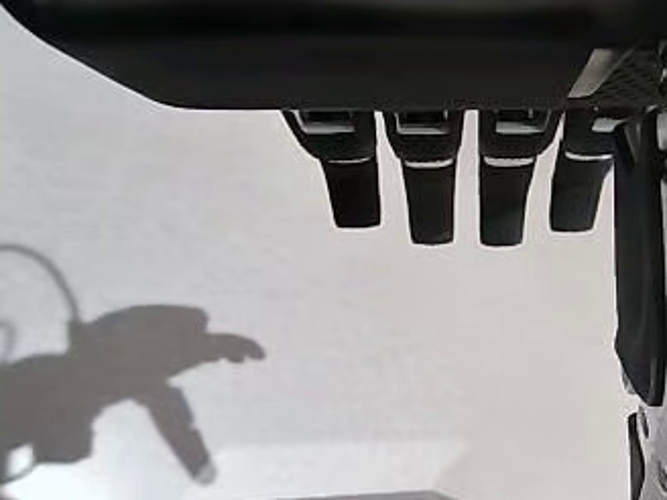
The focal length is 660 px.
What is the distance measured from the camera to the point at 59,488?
2.083 feet

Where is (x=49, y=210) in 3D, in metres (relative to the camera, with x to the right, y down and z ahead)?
(-0.254, -0.035, 0.682)

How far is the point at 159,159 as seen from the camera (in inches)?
28.62

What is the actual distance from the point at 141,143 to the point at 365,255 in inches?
10.25

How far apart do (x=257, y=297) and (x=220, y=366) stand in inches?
3.19

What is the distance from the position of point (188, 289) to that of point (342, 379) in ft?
0.622

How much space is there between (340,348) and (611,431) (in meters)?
0.429

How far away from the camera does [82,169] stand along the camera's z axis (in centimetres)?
69.9

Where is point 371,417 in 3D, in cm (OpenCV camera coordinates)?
(4.3, 19.2, 75.3)

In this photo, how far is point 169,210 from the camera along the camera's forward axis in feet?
2.363

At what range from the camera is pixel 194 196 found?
733 millimetres

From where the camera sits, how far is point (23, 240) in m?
0.668

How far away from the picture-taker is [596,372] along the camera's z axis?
89.2 centimetres

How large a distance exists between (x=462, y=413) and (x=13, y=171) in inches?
20.99

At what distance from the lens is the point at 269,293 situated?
0.741 meters

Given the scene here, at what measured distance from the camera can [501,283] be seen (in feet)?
2.817

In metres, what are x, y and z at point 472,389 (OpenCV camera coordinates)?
(0.175, 0.177, 0.810)

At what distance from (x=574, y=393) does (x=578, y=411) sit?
0.086 feet
